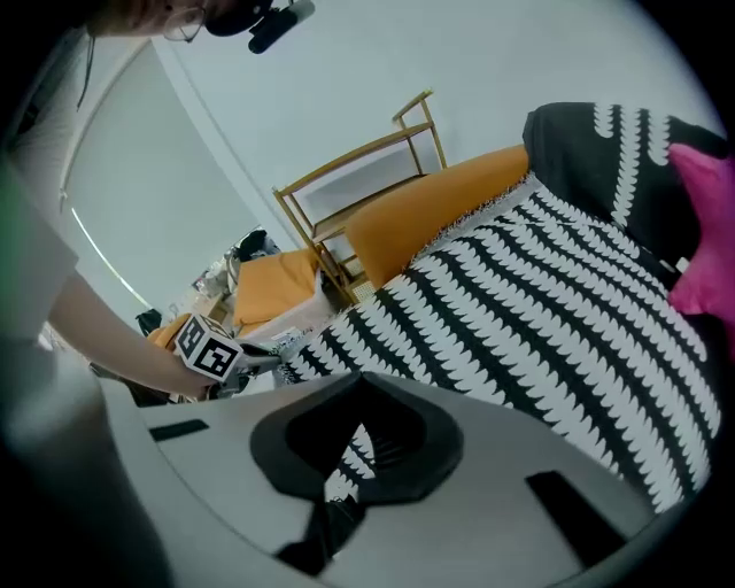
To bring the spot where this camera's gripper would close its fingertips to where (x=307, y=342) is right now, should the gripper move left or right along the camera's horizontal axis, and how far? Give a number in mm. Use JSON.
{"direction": "left", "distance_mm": 122}

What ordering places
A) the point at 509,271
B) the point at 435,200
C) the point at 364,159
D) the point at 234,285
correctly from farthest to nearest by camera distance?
the point at 234,285 → the point at 364,159 → the point at 435,200 → the point at 509,271

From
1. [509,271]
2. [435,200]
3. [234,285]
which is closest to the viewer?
[509,271]

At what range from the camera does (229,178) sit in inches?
29.90

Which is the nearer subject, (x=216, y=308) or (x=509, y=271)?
(x=509, y=271)

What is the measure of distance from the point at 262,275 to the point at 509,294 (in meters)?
1.099

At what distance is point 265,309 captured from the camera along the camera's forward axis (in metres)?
0.825

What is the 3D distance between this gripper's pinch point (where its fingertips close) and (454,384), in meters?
0.175

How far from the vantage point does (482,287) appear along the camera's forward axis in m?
0.267

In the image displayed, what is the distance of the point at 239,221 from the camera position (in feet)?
3.256

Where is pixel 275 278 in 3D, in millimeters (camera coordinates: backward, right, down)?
(-911, -520, -78)

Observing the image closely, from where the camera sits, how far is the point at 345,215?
853 mm

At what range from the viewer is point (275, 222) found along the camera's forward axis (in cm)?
97.5

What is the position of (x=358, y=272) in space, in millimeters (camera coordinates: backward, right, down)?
(-1141, -56, -130)

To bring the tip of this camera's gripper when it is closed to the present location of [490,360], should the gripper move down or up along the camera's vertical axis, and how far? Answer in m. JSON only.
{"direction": "down", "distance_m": 0.039}

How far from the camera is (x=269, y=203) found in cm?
90.8

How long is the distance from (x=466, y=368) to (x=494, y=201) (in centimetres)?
38.7

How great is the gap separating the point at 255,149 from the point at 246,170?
0.429 ft

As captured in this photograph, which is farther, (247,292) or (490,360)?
(247,292)

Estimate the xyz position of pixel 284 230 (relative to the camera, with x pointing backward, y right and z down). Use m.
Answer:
(-1.017, -0.532, -0.398)

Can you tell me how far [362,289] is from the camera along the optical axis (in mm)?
863

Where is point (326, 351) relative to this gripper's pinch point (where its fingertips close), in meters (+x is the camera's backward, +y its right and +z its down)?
(-0.225, -0.074, 0.066)

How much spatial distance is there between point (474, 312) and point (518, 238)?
199 millimetres

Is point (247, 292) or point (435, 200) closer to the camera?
point (435, 200)

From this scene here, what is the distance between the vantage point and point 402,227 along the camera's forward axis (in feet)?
1.155

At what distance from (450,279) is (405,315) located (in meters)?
0.104

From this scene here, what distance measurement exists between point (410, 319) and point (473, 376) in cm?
13.6
